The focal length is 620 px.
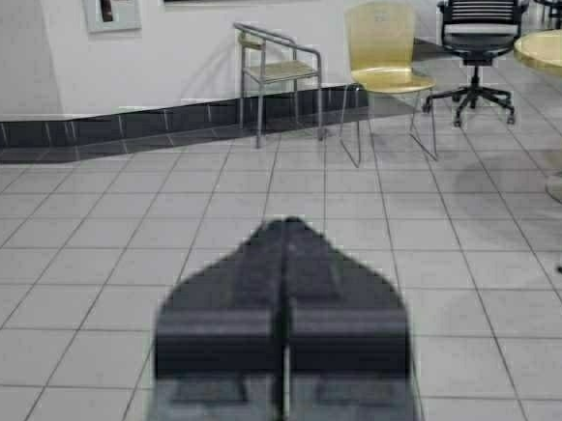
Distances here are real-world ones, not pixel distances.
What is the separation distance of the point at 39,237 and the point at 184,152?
3.395ft

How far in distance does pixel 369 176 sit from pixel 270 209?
573 mm

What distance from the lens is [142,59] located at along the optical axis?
351.5 cm

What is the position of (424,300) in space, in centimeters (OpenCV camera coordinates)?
(48.9, 31.0, 211.8)

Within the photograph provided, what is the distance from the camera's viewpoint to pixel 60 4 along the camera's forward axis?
3312mm

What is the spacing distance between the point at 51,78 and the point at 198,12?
2.910 ft

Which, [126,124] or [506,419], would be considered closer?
[506,419]

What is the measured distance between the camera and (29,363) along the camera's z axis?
198.8 cm

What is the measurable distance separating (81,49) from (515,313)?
2627 mm

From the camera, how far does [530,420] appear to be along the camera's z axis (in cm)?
162.6

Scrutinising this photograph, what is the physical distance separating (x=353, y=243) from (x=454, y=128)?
1.488 metres

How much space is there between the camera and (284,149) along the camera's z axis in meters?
3.466

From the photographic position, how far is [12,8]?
10.770 ft

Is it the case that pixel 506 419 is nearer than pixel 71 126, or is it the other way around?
pixel 506 419

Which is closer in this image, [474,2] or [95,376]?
[95,376]

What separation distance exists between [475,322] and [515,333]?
12.7 cm

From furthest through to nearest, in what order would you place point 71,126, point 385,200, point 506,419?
1. point 71,126
2. point 385,200
3. point 506,419

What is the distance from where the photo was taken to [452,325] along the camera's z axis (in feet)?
6.537

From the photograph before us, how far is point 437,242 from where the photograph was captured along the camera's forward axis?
2.460 meters

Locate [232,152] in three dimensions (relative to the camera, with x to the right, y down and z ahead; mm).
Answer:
(-266, -324, 3458)

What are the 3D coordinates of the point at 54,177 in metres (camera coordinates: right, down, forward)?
(-1.174, -0.174, 3.284)

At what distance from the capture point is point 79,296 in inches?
89.36

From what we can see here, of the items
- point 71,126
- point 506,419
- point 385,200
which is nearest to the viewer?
point 506,419
